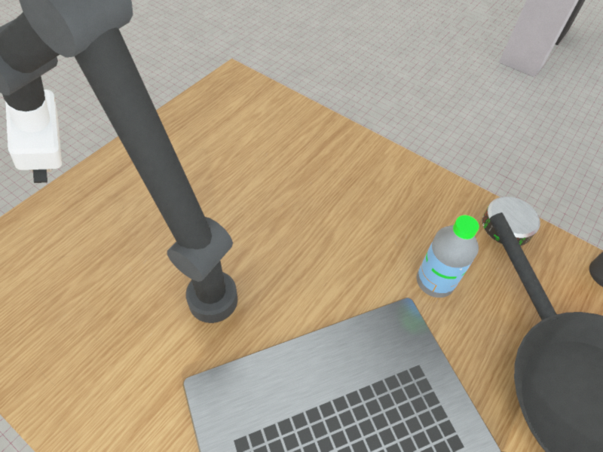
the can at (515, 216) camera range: 76.5 cm
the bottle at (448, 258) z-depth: 62.8 cm
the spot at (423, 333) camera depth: 66.3 cm
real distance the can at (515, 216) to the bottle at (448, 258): 21.3 cm
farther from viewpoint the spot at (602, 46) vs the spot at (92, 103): the spot at (602, 46)
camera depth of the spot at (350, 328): 66.3 cm
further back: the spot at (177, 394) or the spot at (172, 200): the spot at (177, 394)
